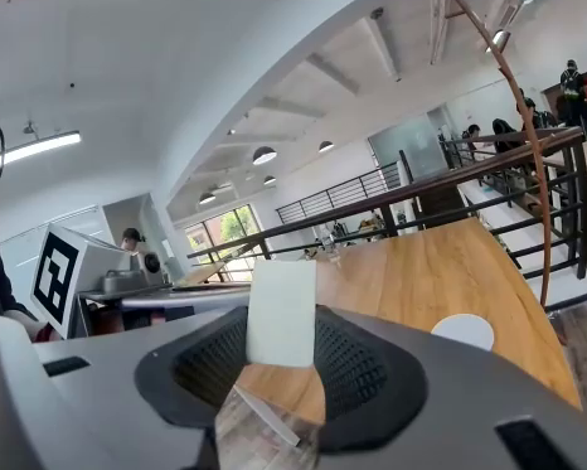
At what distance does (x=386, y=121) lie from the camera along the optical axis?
16.476 feet

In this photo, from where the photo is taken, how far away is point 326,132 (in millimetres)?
6048

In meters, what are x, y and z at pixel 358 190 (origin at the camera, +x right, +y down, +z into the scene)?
(2.210, -1.467, 6.196)

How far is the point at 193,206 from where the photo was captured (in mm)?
5409

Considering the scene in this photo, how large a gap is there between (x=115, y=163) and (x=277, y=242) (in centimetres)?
512.5

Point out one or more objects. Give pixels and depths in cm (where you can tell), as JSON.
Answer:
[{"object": "plate", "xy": [464, 333]}, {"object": "block", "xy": [284, 313], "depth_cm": 10.3}]

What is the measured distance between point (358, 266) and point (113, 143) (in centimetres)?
398.5

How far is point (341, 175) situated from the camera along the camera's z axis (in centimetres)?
634.6

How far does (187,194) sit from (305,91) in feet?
14.628

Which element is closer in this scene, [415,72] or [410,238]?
[410,238]

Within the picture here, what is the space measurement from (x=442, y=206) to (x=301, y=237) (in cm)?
445.6

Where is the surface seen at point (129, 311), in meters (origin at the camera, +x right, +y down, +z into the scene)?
(-0.116, 0.058, 0.107)

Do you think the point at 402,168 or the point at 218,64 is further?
the point at 402,168

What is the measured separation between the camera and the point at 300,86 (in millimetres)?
3737

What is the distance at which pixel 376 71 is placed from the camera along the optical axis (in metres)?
3.926

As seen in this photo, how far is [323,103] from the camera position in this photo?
4.917 m

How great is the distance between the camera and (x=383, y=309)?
0.584 metres

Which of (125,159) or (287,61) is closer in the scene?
(287,61)
